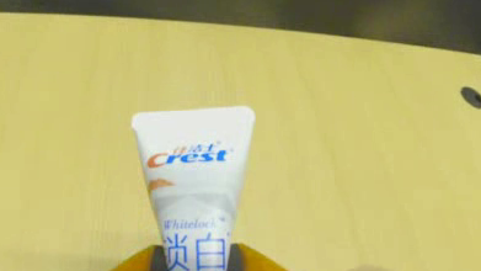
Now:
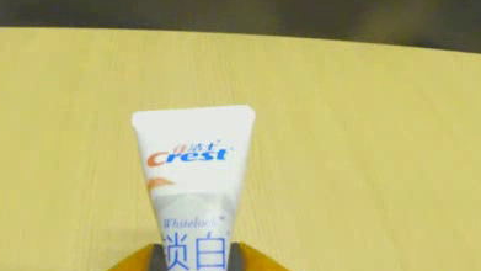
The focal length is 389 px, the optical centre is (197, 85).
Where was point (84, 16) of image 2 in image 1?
[97, 6]
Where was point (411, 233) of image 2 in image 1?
[362, 208]
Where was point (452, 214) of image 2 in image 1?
[401, 196]
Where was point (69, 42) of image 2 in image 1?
[85, 31]
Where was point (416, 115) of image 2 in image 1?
[384, 108]
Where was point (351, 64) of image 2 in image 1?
[331, 59]
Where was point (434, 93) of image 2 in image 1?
[405, 89]
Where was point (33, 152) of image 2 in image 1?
[58, 128]
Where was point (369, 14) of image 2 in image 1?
[354, 13]
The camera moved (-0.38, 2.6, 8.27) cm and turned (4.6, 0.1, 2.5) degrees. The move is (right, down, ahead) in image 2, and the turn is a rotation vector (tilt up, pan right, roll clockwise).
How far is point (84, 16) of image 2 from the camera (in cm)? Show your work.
In image 1: (97, 6)
Lens distortion: too large to triangulate
Depth: about 58.5 cm
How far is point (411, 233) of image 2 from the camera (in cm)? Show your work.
In image 1: (362, 208)
Lens distortion: too large to triangulate
Depth: about 29.9 cm
